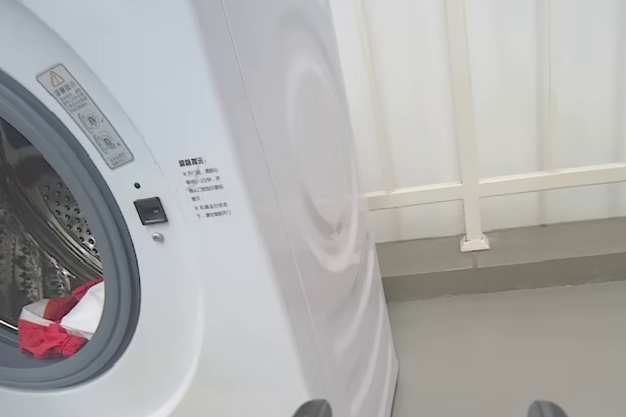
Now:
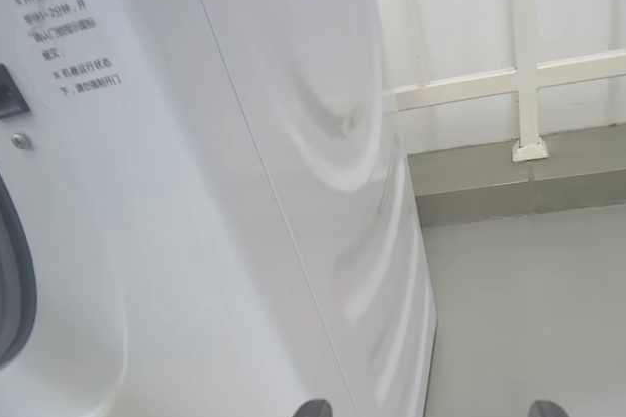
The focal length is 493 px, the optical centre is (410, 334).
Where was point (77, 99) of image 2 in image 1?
[204, 220]
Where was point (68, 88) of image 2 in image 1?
[201, 215]
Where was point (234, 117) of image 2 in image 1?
[280, 230]
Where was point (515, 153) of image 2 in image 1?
[463, 246]
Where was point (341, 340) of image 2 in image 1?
[329, 367]
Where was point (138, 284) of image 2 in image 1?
[213, 320]
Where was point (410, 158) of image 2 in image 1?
[377, 246]
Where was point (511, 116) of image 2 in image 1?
[459, 217]
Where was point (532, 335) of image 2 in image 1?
[473, 385]
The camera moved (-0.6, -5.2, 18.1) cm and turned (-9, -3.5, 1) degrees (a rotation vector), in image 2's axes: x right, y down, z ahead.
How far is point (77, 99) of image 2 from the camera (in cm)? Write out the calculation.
Same point in image 1: (204, 220)
Lens distortion: too large to triangulate
Depth by eye ≈ 19.5 cm
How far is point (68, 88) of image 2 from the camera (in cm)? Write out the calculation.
Same point in image 1: (201, 215)
Lens distortion: too large to triangulate
Depth by eye ≈ 19.2 cm
